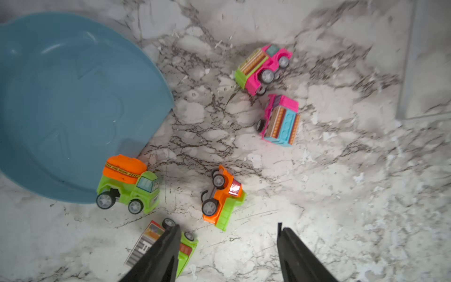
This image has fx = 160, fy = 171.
- From the camera's view, which of the two is not the rightmost: the orange truck or the orange-and-green mixer?
- the orange-and-green mixer
- Annotating this image, I draw a line starting at the orange-and-green mixer and ending at the gripper. Does it head left or right?
- right
- Were the photo reflected across its vertical midline, where would the flat blue dish located at (60,104) end up, left or right?
- right
